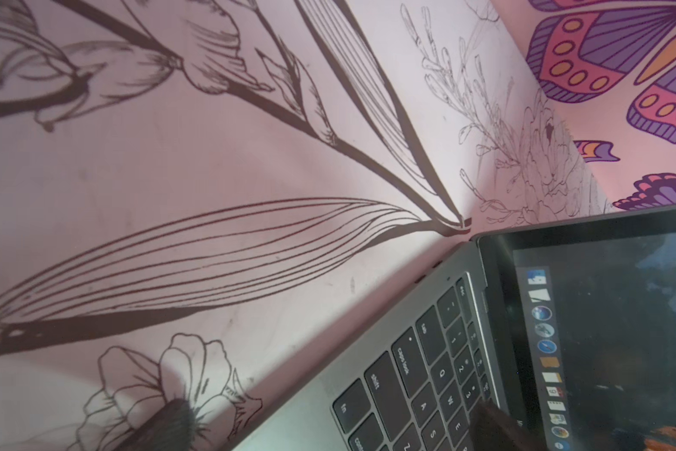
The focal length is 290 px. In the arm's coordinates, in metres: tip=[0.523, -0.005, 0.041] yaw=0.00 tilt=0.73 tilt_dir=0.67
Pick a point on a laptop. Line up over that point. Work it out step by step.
Laptop: at (592, 322)
Spot straight below the gripper: (304, 392)
Gap right in the image ≈ 0.150 m
Gap up in the image ≈ 0.013 m
Image right, in the arm's axes = (cos(yaw), sin(yaw)) = (cos(0.00), sin(0.00)) = (1.000, 0.000)
Image up, in the arm's axes = (-sin(yaw), cos(yaw)) = (0.000, 1.000)
Move = gap right × image right + gap up × image up = 0.150 × (1.000, 0.000) + 0.013 × (0.000, 1.000) = (0.150, 0.013) m
Target = tip + move = (0.523, -0.005) + (0.150, 0.013) = (0.673, 0.008) m
Length of the move = √(0.150² + 0.013²) = 0.151 m
Lined up already (within 0.02 m)? 0.151 ≥ 0.02, so no
